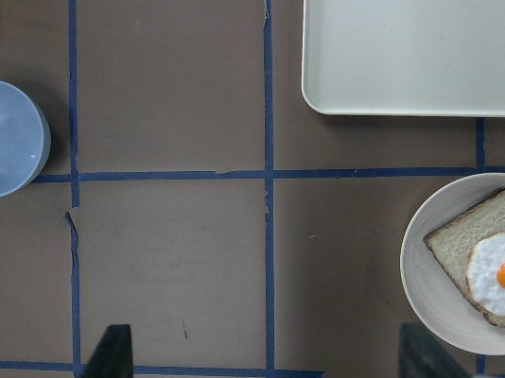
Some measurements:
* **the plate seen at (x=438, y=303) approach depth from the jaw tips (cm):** 33.2
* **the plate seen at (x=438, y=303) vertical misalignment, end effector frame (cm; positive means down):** 12.4
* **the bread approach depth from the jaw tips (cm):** 32.3
